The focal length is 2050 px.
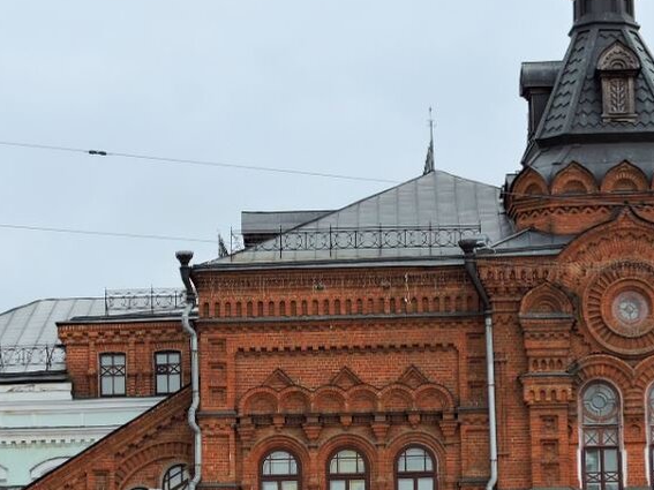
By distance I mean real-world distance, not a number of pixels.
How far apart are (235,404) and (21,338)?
1396cm

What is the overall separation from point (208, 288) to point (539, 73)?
9997 millimetres

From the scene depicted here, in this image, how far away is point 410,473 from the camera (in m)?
40.1

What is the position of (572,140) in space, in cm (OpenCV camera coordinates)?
(494, -211, 4130)

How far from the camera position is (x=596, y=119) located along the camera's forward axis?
41379 millimetres

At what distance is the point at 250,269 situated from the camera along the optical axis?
40.3m

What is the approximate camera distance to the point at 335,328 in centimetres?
4022

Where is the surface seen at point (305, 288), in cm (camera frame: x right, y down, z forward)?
(-43, 86, 4024)

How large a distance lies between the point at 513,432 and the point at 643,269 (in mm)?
4037

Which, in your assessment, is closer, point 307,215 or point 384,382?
point 384,382

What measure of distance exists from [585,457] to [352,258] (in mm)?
5964

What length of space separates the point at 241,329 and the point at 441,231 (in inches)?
183

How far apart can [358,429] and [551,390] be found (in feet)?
12.8

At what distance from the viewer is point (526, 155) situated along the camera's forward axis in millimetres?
42813

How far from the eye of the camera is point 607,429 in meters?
39.6

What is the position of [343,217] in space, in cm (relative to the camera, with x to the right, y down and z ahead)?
(34, -58, 4296)

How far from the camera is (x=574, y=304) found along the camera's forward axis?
130 feet

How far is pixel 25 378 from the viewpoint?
162 ft

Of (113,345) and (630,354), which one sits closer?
(630,354)

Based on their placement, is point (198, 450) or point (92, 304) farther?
point (92, 304)

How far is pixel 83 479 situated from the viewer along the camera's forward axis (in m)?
41.7
